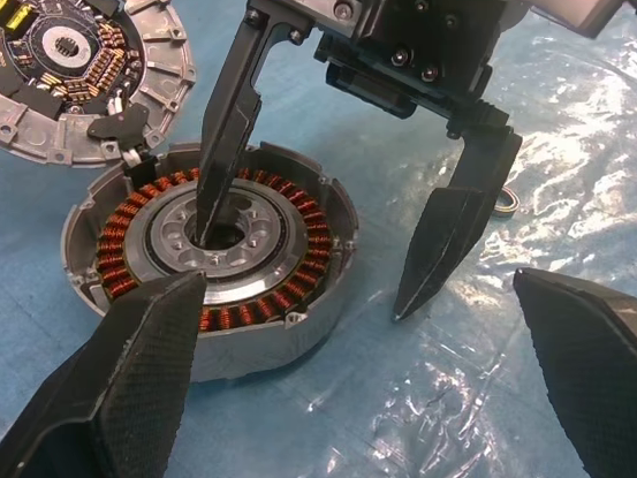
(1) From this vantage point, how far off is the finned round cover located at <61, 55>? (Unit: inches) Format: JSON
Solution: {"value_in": 6.3}
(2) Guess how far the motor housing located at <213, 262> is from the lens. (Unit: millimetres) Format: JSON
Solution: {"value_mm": 139}
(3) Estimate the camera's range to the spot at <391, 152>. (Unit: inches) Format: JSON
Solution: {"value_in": 9.4}
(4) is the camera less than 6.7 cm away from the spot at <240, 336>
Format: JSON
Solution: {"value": false}
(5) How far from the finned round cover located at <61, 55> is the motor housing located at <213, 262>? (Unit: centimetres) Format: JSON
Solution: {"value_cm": 9.7}
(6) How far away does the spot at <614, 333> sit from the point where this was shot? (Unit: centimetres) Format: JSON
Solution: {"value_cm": 7.1}
